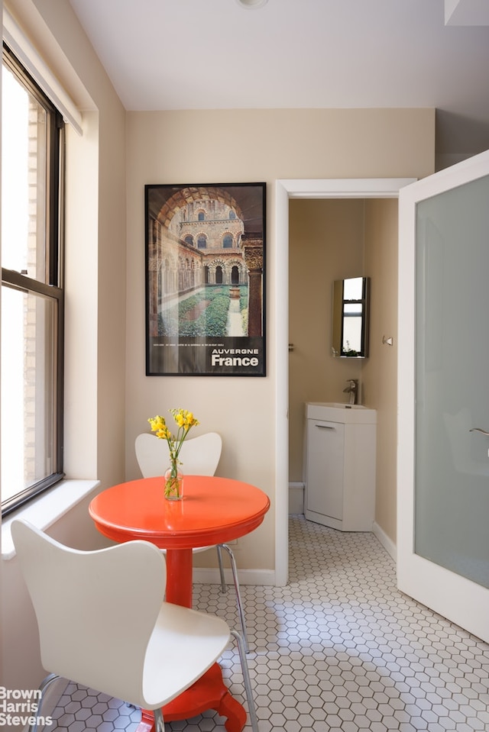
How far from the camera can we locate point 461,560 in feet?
7.97

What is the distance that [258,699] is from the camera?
1880 mm

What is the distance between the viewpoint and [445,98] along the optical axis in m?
2.72

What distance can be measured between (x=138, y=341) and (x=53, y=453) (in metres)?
0.86

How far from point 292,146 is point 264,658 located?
8.55 feet

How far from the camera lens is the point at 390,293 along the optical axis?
332 centimetres

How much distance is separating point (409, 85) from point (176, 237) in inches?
57.5

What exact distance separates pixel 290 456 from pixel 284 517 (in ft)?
4.44

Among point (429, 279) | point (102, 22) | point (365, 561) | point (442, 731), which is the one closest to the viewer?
point (442, 731)

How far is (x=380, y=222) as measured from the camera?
141 inches

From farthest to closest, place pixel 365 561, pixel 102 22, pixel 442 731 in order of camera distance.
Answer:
pixel 365 561 → pixel 102 22 → pixel 442 731

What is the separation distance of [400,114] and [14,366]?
8.04 ft

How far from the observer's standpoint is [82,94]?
2215 millimetres

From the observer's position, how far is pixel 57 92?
202 centimetres

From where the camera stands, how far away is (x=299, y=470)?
4160 mm

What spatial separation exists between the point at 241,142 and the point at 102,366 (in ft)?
4.94

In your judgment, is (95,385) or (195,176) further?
(195,176)

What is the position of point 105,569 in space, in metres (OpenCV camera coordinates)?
(-0.31, 0.46, 1.12)

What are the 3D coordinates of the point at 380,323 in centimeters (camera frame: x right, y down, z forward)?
(97, -31, 357)

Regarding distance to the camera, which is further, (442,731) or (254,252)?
(254,252)

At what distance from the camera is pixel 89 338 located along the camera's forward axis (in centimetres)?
233

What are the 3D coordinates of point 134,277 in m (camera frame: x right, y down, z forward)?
(-0.63, -0.51, 2.87)

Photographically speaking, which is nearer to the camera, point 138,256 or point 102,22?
point 102,22
